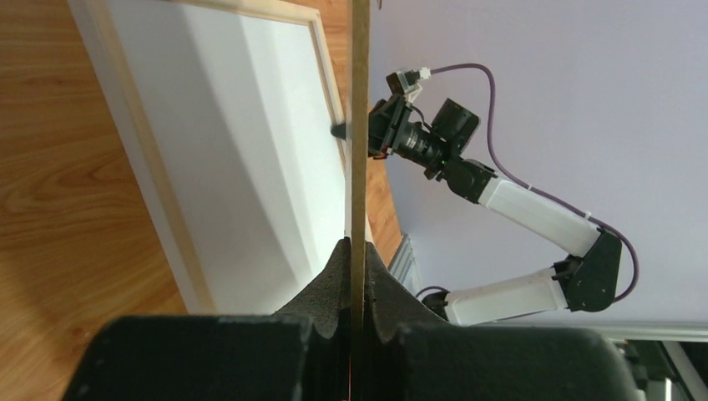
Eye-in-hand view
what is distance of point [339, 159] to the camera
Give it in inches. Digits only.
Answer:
23.9
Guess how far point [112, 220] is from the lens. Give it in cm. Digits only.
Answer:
27.5
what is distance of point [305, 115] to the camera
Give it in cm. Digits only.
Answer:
52.8
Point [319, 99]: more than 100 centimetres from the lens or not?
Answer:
No.
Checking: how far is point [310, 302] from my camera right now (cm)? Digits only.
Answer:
8.3
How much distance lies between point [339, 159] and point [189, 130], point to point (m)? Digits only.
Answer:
0.293
